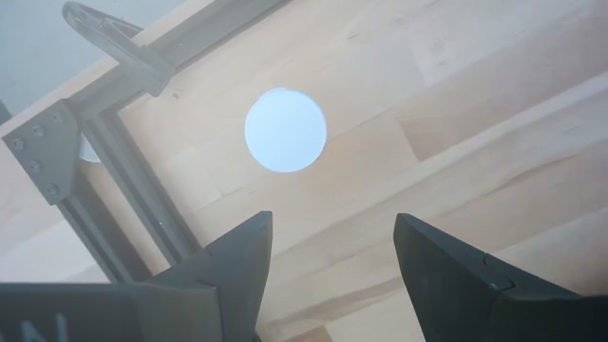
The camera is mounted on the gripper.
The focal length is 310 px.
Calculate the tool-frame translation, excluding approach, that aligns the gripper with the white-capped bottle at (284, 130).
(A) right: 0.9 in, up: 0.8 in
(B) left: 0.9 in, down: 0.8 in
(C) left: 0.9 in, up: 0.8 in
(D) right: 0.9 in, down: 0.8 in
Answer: (C) left: 0.9 in, up: 0.8 in
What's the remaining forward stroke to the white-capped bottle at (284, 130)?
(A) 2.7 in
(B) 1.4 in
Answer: (A) 2.7 in
